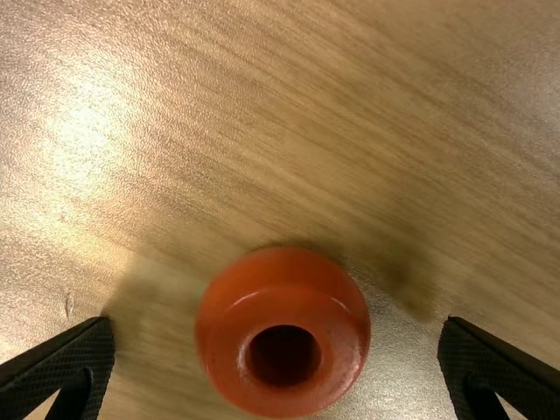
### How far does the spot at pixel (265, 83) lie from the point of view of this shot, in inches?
3 in

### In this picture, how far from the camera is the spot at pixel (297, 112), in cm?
8 cm

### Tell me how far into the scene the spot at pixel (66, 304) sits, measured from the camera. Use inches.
4 in

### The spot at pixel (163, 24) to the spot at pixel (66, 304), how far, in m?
0.08 m

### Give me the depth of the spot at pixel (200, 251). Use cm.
9 cm

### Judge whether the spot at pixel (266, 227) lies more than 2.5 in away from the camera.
Yes

